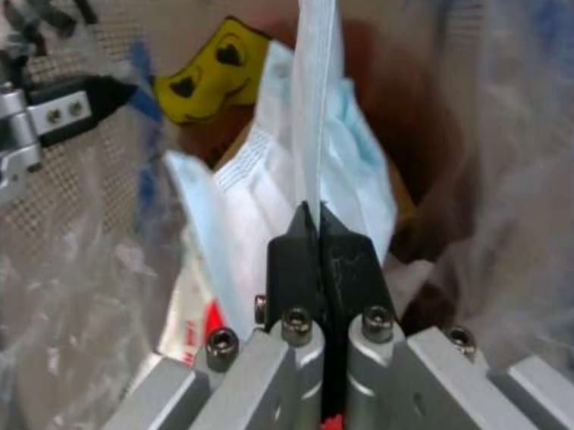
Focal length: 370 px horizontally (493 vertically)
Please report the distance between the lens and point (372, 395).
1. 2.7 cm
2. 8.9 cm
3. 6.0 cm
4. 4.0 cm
2
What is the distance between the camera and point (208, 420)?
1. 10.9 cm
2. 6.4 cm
2
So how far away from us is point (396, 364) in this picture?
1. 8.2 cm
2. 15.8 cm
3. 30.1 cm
1
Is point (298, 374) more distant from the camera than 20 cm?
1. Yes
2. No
2
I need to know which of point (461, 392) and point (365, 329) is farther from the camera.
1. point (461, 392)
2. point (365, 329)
2
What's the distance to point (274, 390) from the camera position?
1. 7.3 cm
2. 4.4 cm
1
